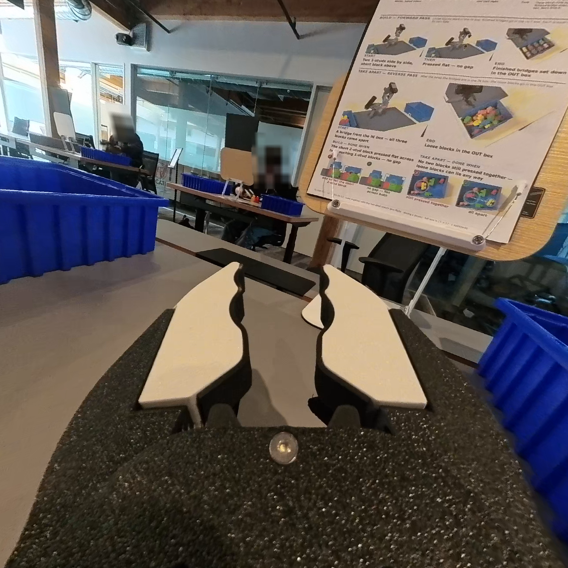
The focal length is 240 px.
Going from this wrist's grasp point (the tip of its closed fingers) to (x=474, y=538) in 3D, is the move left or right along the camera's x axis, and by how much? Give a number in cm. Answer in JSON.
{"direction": "right", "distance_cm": 3.1}

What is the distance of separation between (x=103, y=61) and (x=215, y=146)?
2968mm

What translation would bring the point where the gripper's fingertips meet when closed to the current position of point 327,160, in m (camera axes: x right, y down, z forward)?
(0.070, -0.189, 0.242)

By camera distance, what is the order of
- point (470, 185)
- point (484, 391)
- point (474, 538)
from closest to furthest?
point (474, 538)
point (484, 391)
point (470, 185)

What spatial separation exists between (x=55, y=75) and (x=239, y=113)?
2.771m

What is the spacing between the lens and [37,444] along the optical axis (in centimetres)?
13.8

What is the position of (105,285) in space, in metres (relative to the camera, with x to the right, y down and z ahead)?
(-0.233, 0.002, 0.312)

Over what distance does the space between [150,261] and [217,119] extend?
189.25 inches

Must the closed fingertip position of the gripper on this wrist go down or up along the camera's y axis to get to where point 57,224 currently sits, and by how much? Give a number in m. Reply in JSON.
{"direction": "up", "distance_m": 0.064}

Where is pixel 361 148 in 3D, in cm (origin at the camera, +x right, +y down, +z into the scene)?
(12.0, -20.8, 36.8)

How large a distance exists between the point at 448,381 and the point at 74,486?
89 mm

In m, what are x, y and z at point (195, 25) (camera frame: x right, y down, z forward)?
(-1.409, -4.142, 3.816)

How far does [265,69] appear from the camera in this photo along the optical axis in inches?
140.83

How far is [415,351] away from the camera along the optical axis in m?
0.074

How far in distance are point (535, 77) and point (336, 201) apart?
28.4cm

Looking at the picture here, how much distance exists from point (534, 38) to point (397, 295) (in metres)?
1.170

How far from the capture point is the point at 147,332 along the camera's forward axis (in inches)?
3.19

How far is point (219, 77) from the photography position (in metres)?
3.976

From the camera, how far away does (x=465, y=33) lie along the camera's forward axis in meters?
0.336

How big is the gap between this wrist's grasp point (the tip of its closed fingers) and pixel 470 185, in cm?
33.3

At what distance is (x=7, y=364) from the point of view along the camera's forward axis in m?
0.178

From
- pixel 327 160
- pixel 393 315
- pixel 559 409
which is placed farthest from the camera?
pixel 327 160

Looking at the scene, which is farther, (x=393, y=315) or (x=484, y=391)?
(x=484, y=391)

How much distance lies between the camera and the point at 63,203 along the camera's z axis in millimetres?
283

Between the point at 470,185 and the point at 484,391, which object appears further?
the point at 470,185

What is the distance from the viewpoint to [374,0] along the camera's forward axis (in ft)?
9.265

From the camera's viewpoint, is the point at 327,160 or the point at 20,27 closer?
the point at 327,160
